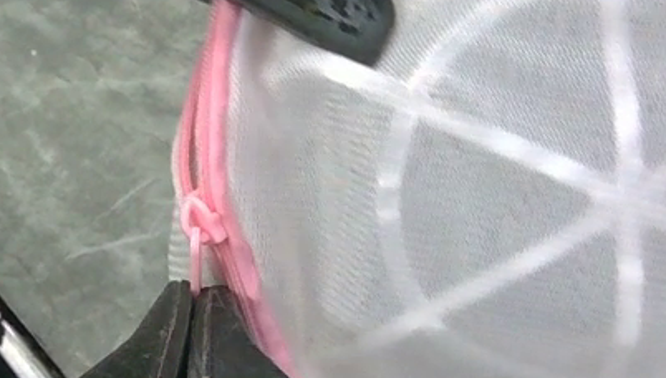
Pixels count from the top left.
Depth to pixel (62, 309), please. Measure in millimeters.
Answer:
The depth is 270 millimeters.
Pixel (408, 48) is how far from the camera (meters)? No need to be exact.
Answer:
Around 0.14 meters.
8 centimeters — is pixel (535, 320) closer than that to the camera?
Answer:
Nope
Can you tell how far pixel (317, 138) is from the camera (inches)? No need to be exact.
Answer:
It's 6 inches away.
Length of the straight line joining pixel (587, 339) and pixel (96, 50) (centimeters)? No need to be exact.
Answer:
Close to 24 centimeters.
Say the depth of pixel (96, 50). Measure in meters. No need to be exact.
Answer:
Pixel (96, 50) sits about 0.30 meters away.
